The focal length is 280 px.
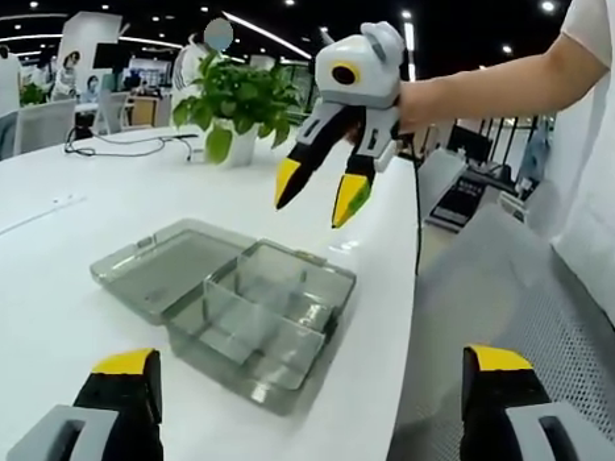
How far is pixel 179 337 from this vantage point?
179mm

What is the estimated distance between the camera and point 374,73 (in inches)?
8.52

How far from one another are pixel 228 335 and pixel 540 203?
2.705m

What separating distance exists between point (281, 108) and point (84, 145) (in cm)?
71.4

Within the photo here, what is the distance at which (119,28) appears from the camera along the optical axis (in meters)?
3.116

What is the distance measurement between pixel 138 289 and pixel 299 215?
0.340 meters

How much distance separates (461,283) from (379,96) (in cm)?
23.5

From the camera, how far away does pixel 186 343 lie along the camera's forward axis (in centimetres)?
17.8

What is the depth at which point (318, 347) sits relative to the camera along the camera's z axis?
0.198 m

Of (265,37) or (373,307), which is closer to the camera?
(373,307)

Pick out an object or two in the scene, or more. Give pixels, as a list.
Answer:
- box (265, 325)

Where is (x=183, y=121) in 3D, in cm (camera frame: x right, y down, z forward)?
(-31.2, -27.4, 61.3)

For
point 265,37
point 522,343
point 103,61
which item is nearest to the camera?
point 522,343

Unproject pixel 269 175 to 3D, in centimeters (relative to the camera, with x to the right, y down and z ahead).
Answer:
(-10.1, -14.5, 72.0)

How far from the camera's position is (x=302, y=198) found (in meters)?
0.610

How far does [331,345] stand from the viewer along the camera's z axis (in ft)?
0.831

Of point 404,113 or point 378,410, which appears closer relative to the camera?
point 378,410

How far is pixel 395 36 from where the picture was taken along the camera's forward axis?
0.199 meters
